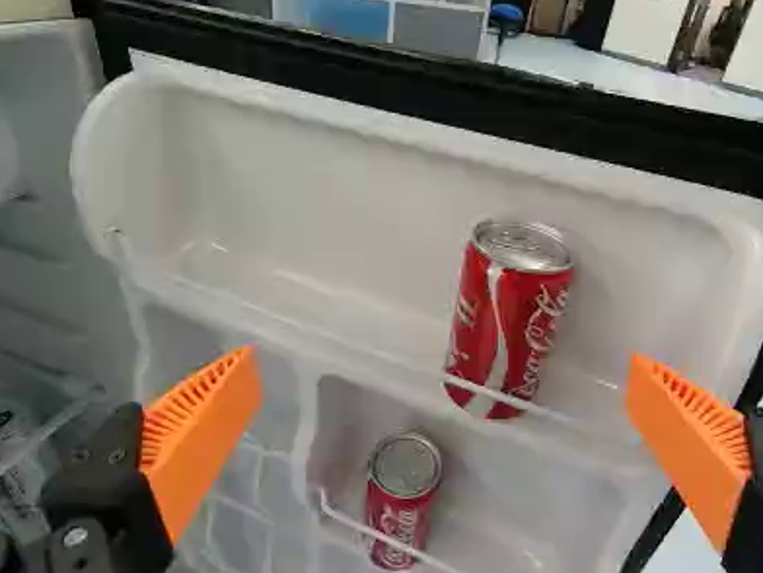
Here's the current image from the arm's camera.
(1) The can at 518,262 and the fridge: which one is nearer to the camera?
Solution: The can is closest.
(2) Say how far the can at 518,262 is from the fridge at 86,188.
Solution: Close to 26.1 cm.
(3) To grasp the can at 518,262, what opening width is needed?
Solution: I'd say 5.2 cm.
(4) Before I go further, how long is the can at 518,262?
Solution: Approximately 8.8 cm.
